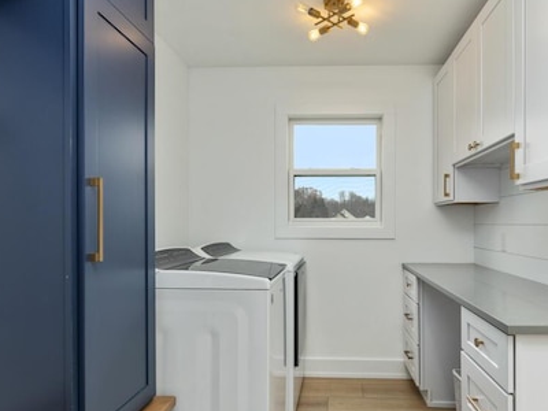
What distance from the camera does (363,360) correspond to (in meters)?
3.13

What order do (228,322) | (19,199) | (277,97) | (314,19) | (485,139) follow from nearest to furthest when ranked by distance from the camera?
(19,199) < (228,322) < (485,139) < (314,19) < (277,97)

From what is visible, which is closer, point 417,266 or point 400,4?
point 400,4

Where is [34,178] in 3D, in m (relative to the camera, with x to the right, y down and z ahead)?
(-0.55, -0.06, 1.07)

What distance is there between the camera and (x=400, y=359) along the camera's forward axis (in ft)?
10.1

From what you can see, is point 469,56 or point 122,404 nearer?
point 122,404

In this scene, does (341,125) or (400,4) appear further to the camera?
(341,125)

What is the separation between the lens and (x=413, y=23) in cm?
252

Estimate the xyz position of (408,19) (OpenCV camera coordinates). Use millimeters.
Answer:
(776, -1056, 2476)

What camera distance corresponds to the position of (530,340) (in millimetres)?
1202

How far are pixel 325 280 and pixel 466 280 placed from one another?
1.16 m

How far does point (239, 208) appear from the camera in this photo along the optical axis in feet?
10.8

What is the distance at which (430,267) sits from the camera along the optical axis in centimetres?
283

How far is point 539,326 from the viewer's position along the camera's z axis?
3.91 feet

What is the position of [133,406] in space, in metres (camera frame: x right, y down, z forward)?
(-0.43, 0.62, 1.35)

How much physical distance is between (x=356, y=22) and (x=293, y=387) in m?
2.01

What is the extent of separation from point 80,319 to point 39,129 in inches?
18.1

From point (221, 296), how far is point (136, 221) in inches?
19.8

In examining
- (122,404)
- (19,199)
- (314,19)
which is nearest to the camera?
(19,199)

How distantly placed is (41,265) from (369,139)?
2668 millimetres

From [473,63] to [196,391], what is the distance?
6.78ft

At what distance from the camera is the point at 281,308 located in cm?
207

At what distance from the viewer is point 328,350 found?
3177 millimetres
